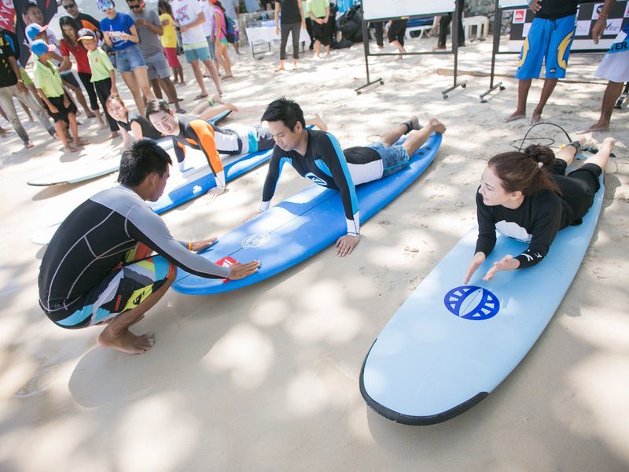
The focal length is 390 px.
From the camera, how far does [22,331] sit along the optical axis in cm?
249

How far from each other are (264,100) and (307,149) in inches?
171

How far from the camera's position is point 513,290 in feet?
6.38

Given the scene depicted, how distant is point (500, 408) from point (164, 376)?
1577 mm

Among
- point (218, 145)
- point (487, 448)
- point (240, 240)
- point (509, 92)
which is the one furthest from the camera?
point (509, 92)

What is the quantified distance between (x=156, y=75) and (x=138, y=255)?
4916 millimetres

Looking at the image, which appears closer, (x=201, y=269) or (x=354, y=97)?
(x=201, y=269)

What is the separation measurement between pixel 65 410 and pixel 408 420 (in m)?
1.65

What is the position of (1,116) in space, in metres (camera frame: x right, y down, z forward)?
(-6.67, -2.55, 8.31)

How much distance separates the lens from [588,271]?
84.5 inches

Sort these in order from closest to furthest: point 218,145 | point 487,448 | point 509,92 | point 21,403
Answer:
point 487,448 < point 21,403 < point 218,145 < point 509,92

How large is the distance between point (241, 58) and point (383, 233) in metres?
9.33

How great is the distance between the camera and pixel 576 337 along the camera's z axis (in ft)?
5.91

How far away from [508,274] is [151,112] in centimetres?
305

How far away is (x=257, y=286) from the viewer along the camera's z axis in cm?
249

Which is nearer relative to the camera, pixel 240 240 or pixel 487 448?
pixel 487 448

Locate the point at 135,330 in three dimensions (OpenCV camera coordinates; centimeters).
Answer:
(-106, 56, 232)

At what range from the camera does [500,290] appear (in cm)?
195

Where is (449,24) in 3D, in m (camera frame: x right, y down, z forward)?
(2.76, -4.32, 7.99)

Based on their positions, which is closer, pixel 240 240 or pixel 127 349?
pixel 127 349

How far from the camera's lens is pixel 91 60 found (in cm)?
516

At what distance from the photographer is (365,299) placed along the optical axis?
2252 mm

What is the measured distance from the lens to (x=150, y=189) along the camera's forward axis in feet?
6.61
